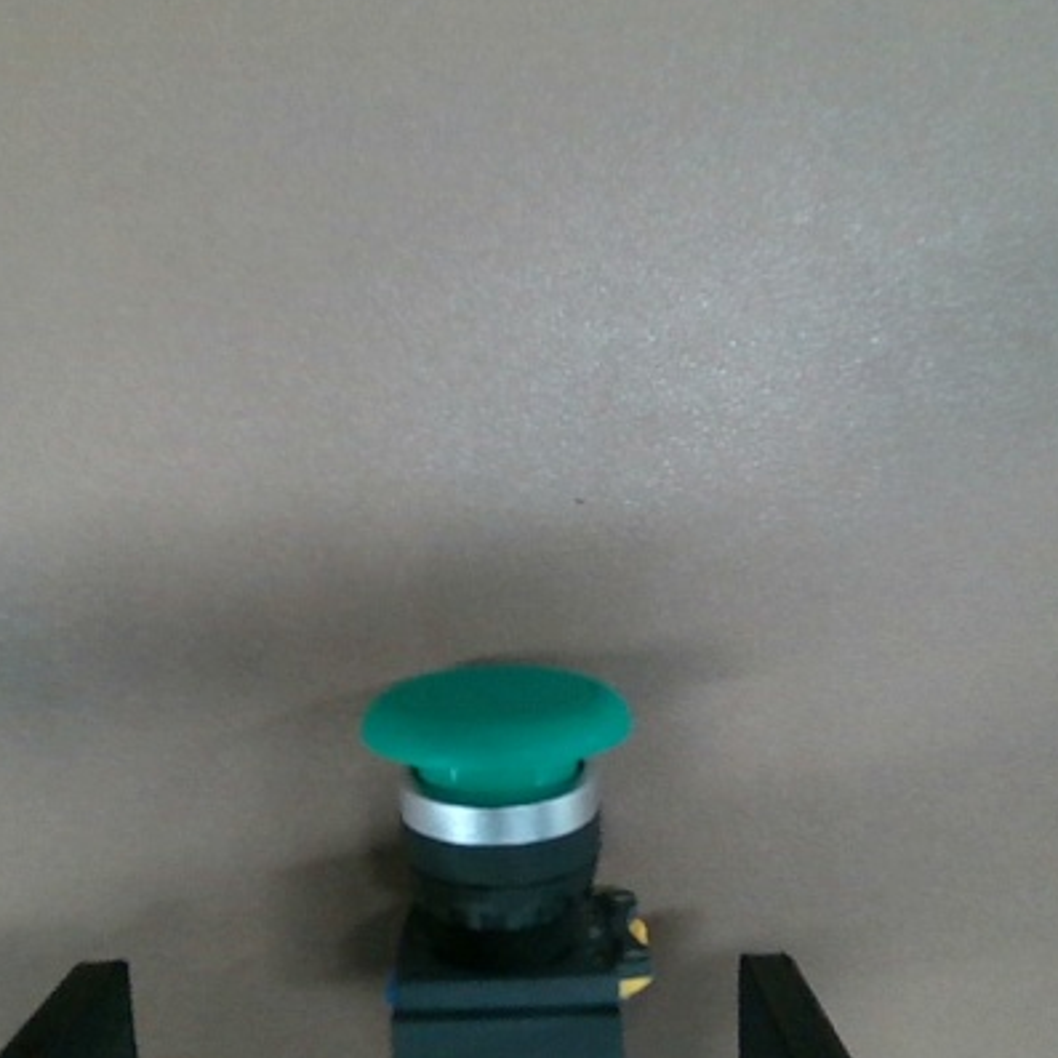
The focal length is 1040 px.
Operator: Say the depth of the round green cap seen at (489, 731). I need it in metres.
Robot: About 0.149 m
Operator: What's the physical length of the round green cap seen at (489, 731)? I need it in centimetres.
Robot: About 3.8 cm
